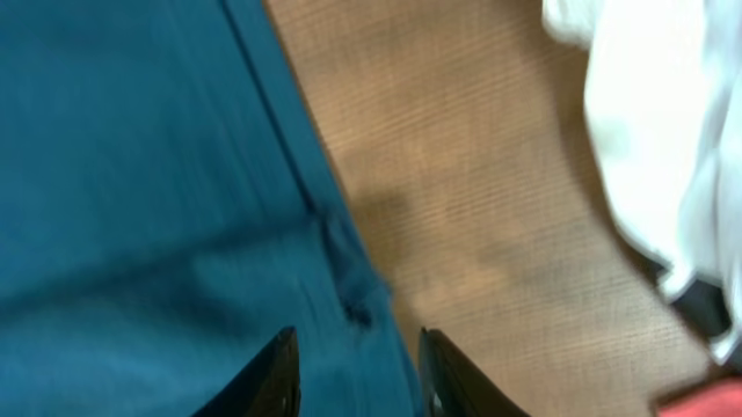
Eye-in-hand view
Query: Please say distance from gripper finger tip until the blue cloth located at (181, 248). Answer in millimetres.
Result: 109 mm
